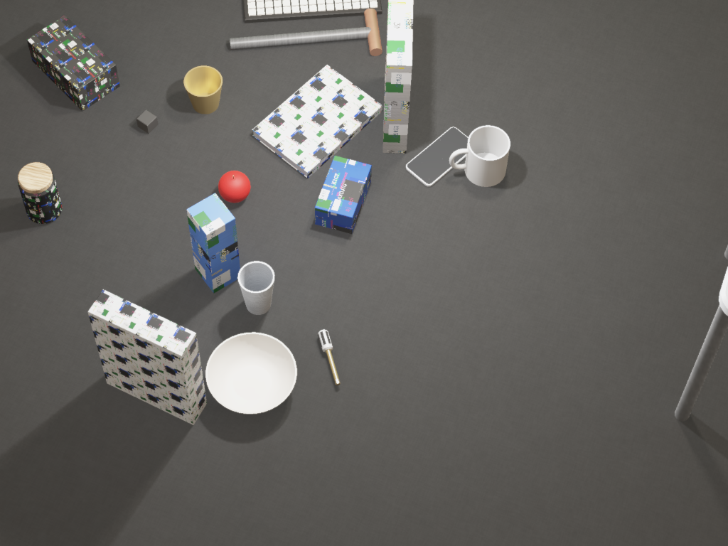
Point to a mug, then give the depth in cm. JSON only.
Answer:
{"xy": [485, 156], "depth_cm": 342.1}

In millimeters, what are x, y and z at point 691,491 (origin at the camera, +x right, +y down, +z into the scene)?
(608, 406, 3054)

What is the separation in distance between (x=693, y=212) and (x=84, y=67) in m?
1.296

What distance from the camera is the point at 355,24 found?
11.798ft

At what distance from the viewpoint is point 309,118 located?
3441 millimetres

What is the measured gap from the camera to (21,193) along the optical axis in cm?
324.7

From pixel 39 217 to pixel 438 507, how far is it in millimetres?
993

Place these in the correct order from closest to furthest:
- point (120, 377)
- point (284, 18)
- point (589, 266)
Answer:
point (120, 377), point (589, 266), point (284, 18)

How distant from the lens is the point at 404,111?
3.299 m

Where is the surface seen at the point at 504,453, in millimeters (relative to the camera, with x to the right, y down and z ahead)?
(264, 338, 3087)

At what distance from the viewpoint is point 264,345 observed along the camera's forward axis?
3163 mm

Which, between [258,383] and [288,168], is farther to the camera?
[288,168]

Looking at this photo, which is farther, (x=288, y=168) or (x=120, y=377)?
(x=288, y=168)

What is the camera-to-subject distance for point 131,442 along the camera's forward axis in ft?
10.127

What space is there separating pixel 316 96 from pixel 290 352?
623 mm

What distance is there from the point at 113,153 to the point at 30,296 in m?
0.368

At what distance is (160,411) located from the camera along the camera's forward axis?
3.120m

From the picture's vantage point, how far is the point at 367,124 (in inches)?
136.25
